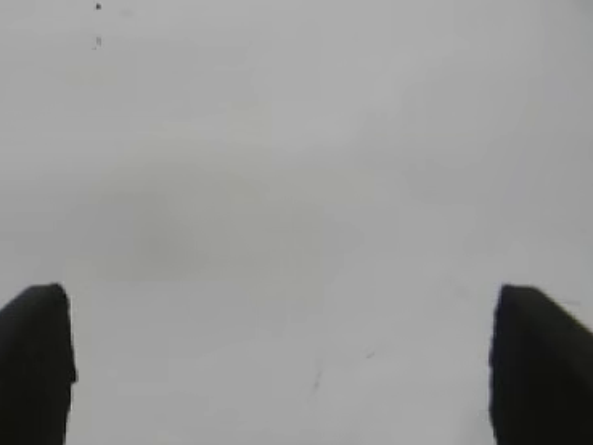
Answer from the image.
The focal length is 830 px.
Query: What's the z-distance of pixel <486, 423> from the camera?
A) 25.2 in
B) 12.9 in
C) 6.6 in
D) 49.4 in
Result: B)
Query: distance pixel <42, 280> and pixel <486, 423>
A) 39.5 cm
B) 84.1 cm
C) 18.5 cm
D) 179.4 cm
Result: C)
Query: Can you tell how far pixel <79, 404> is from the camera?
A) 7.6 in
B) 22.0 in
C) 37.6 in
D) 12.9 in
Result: D)
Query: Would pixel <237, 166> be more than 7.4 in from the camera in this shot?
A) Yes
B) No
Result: A)
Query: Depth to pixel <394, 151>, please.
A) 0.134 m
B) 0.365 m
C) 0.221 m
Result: B)
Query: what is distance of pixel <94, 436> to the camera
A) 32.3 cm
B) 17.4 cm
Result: A)
